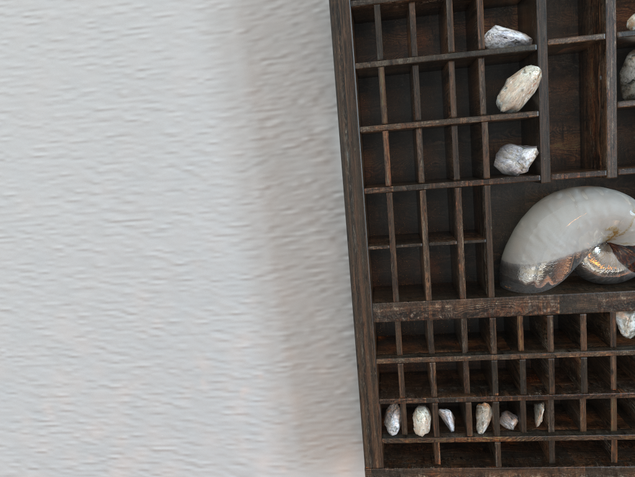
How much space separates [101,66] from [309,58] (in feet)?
0.60

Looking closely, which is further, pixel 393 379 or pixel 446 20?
pixel 393 379

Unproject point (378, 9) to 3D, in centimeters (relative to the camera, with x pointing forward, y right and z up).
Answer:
(37, 4, 15)

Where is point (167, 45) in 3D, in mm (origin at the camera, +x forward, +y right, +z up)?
(465, -127, 160)

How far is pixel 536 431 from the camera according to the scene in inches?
16.0

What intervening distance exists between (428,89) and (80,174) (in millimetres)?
307

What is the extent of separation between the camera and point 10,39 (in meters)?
0.48

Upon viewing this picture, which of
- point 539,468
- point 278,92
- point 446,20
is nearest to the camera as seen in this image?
point 446,20

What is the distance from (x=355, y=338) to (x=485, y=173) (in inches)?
5.9

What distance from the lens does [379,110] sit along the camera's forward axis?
43 centimetres

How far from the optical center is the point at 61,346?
50 centimetres

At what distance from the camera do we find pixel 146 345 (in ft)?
1.62

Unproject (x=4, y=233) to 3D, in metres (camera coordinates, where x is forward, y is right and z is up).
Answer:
(0.50, -0.28, 0.00)

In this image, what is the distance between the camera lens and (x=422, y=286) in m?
0.43

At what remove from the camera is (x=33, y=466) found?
520mm

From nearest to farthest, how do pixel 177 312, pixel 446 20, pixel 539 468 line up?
pixel 446 20 < pixel 539 468 < pixel 177 312

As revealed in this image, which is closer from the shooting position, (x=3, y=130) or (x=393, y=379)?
(x=393, y=379)

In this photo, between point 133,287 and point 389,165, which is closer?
point 389,165

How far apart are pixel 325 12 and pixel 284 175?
14 centimetres

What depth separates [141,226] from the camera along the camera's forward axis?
48 centimetres

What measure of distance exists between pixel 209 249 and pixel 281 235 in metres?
0.07

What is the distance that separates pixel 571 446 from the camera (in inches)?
16.7

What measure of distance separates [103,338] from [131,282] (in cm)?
6
